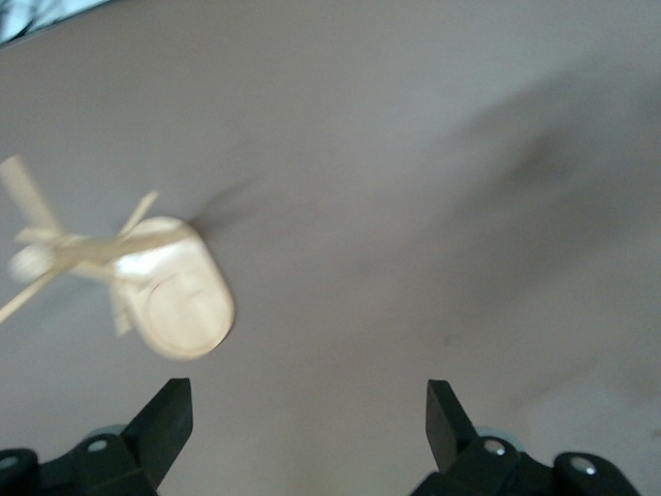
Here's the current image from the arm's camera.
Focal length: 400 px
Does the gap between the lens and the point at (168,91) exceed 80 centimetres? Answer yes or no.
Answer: no
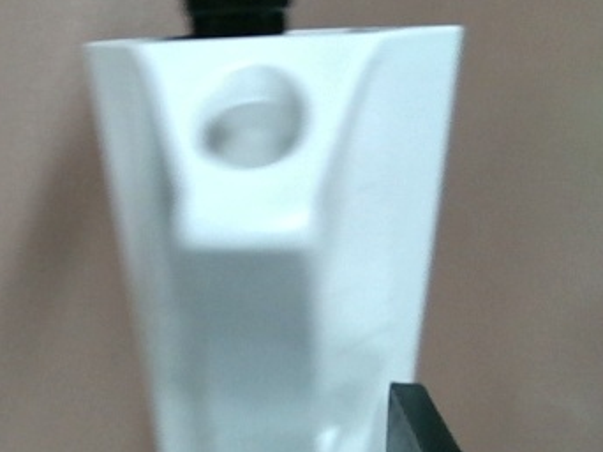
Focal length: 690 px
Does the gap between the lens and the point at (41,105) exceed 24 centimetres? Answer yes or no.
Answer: yes
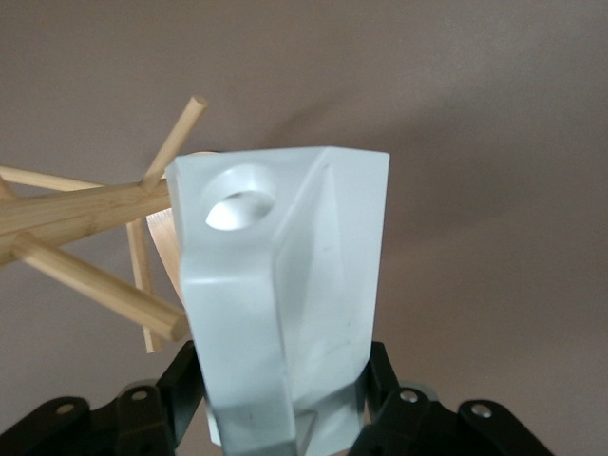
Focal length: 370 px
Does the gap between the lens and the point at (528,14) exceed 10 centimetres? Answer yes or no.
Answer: yes
